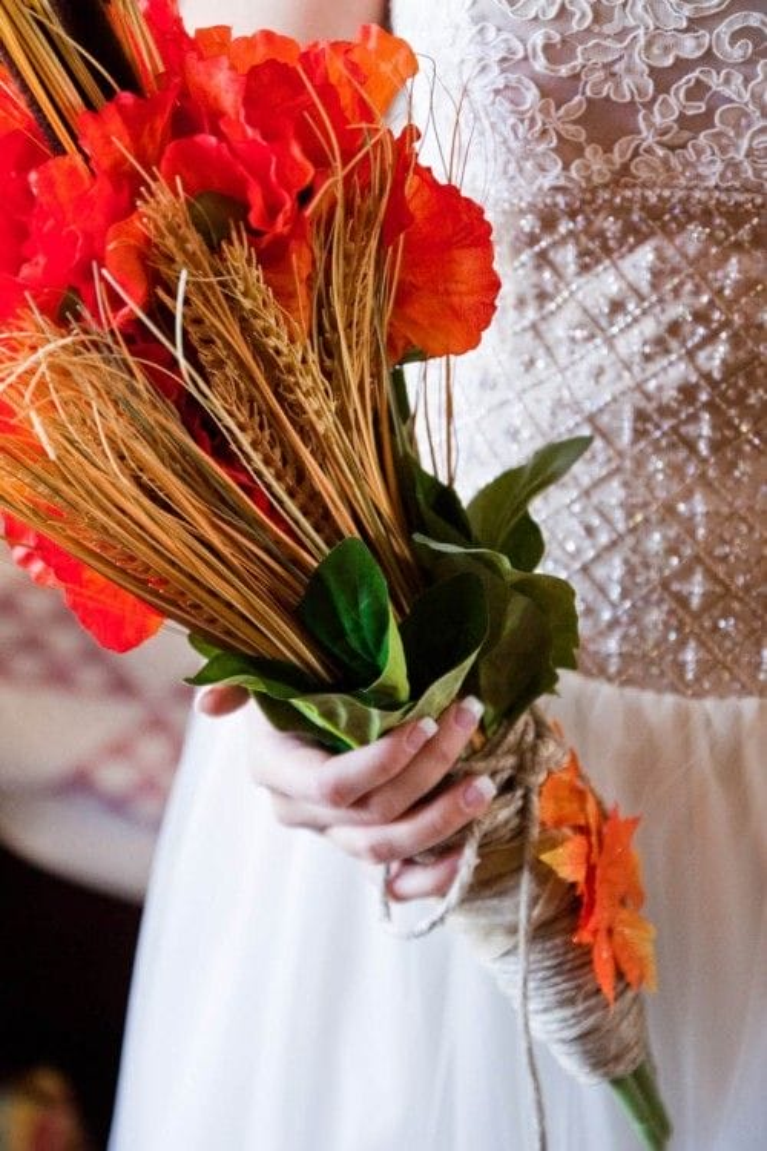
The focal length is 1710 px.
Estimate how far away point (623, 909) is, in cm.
81.9
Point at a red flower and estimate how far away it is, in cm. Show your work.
Location: (437, 266)
Edge pixels: (408, 138), (447, 355)
Span in pixels = √((447 − 408)² + (355 − 138)²) = 220 px
Real span ≈ 9.2 cm
Depth = focal length × real span ÷ span in pixels = 1710 × 9.2 ÷ 220 = 71.5 cm
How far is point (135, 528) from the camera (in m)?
0.67
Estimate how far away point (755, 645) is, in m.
0.96
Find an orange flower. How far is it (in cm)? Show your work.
Location: (599, 878)
Edge pixels: (571, 752), (635, 986)
Span in pixels = √((635 − 571)² + (986 − 752)²) = 243 px
Real span ≈ 11.4 cm
Depth = focal length × real span ÷ span in pixels = 1710 × 11.4 ÷ 243 = 80.2 cm
